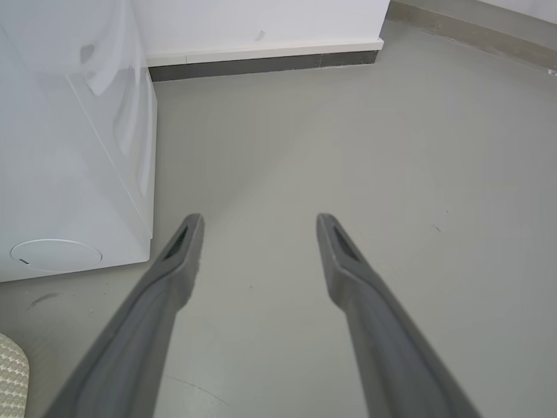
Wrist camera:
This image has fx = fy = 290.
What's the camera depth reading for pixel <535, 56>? About 968 millimeters.
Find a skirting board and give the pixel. <263, 54>
